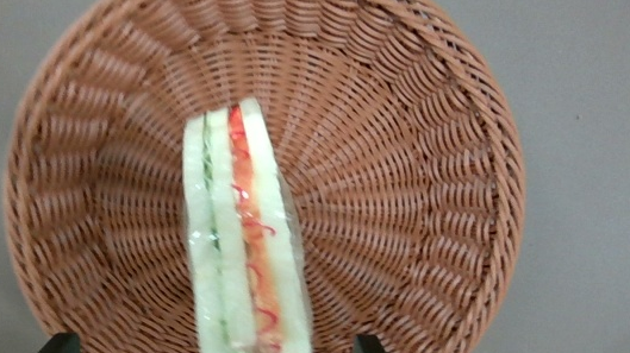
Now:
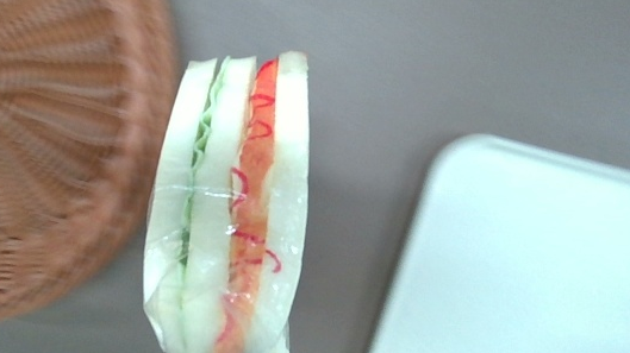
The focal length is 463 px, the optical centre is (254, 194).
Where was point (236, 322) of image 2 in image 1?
moved
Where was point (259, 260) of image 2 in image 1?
moved
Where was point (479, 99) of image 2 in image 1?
out of view
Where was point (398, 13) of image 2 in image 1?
out of view
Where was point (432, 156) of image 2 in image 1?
out of view
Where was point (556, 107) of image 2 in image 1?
out of view
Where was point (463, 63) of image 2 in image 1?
out of view
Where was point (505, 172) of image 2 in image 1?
out of view
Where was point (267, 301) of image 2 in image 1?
moved
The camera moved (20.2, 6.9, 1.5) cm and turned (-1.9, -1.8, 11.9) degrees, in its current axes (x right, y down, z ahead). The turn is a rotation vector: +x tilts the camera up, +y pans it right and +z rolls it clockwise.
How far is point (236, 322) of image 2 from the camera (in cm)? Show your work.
Match in image 1: it moved, so can't triangulate
Estimated depth: about 12.7 cm
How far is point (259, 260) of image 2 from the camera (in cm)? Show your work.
Match in image 1: it moved, so can't triangulate
Estimated depth: about 13.4 cm
